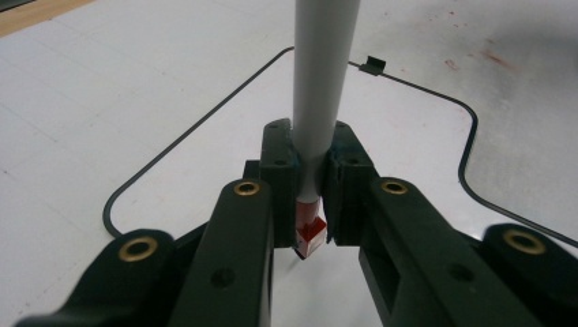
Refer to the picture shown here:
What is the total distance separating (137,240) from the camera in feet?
0.204

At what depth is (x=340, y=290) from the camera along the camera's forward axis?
135 millimetres

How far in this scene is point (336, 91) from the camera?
0.075m

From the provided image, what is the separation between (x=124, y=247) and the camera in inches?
2.36

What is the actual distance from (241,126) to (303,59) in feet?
0.443

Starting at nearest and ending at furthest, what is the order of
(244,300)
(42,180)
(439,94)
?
(244,300) → (42,180) → (439,94)

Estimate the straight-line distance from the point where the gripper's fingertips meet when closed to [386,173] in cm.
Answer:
8.8

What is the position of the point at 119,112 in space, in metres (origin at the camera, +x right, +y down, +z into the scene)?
(-0.119, -0.036, 0.207)

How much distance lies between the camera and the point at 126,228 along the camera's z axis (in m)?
0.151

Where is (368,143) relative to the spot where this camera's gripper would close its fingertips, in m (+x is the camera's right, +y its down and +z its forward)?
(0.047, -0.008, 0.084)

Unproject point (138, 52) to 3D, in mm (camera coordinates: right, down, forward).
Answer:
(-130, -96, 254)

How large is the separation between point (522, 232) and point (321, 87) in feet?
0.178

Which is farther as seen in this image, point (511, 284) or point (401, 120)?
point (401, 120)

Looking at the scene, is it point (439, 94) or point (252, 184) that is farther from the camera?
point (439, 94)

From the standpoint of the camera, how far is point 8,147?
184mm

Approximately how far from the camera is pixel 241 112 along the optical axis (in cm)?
20.7

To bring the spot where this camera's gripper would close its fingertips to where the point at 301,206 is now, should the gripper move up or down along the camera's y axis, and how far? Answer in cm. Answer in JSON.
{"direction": "down", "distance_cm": 2.0}

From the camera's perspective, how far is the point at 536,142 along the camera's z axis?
202 millimetres

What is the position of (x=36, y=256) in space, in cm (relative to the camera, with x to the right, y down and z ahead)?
(-12.3, 4.5, 14.3)

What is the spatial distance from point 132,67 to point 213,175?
5.39 inches

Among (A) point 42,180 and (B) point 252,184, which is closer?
(B) point 252,184

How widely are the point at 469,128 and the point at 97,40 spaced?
1.036 feet

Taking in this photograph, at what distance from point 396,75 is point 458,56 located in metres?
0.073

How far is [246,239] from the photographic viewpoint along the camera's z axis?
0.059 meters

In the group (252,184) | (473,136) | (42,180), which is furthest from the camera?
(473,136)

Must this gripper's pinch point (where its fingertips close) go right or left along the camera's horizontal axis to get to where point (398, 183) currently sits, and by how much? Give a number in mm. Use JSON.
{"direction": "right", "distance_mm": 24}

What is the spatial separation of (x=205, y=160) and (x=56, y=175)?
3.41 inches
